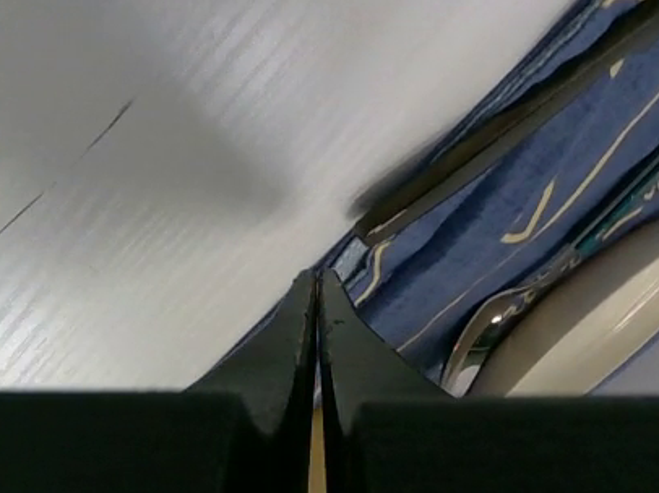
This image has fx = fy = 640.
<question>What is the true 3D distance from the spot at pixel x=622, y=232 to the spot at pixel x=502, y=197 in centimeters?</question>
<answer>14.5 cm</answer>
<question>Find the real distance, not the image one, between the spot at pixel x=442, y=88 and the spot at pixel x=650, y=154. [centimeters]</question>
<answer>Just about 14.9 cm.</answer>
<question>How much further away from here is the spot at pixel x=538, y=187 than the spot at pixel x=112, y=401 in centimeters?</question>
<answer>by 17.5 cm</answer>
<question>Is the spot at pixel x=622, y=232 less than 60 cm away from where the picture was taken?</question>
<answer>yes</answer>
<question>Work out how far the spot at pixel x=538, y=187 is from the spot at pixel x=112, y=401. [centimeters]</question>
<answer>About 19.5 cm, straight-line.</answer>
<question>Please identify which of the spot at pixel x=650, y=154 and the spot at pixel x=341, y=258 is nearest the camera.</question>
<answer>That would be the spot at pixel x=341, y=258.</answer>
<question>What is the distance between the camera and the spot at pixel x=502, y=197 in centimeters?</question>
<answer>Estimated at 19.8 cm.</answer>
